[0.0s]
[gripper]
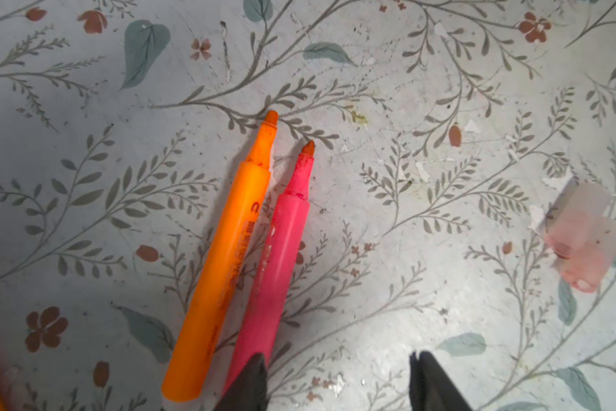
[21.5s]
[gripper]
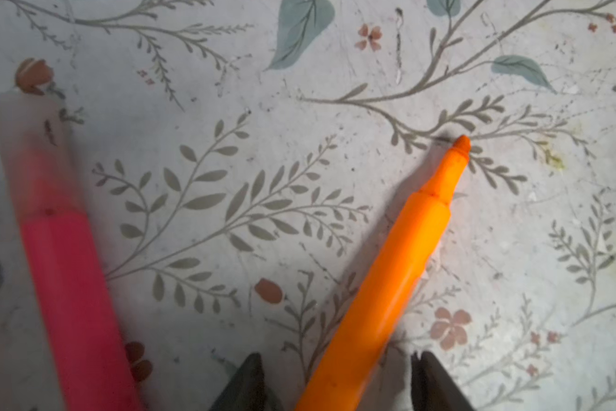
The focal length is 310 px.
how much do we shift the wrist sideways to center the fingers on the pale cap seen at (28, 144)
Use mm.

Left: 90 millimetres

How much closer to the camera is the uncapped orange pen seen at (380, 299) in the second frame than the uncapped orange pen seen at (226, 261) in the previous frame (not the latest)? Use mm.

37 millimetres

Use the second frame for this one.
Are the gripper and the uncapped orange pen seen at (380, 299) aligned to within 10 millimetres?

No

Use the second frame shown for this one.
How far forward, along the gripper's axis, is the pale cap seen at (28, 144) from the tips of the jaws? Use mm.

27 millimetres

